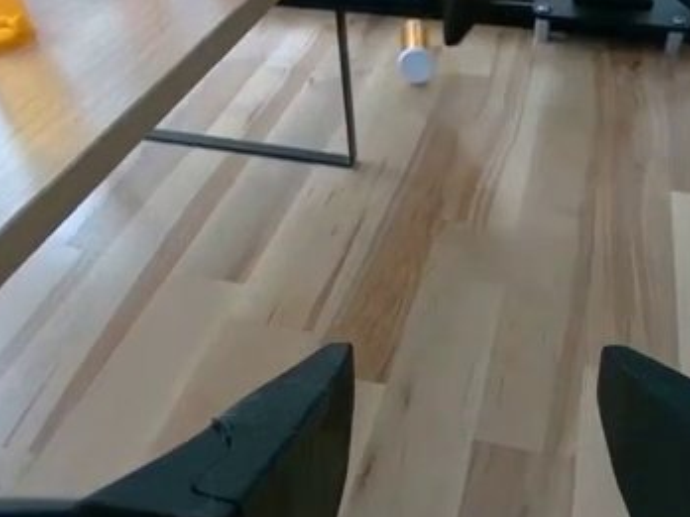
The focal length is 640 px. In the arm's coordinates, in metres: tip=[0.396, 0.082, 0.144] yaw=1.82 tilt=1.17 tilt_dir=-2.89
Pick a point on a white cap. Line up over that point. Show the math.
White cap: pixel (415, 62)
Spot straight below the gripper: below the picture
Offset right in the picture ≈ -0.024 m
Offset up in the picture ≈ 0.388 m
Picture right, in the arm's axes = (cos(yaw), sin(yaw)) = (cos(1.82), sin(1.82)) = (-0.247, 0.969)
Picture up, in the arm's axes = (-sin(yaw), cos(yaw)) = (-0.969, -0.247)
Move = offset right · picture right + offset up · picture up = -0.024 · (-0.247, 0.969) + 0.388 · (-0.969, -0.247) = (-0.370, -0.119) m
Target = tip + move = (0.396, 0.082) + (-0.370, -0.119) = (0.026, -0.037) m
Distance to move = √((-0.370)² + (-0.119)²) = 0.389 m
Lined up before moving (within 0.02 m)? 0.389 ≥ 0.02, so no
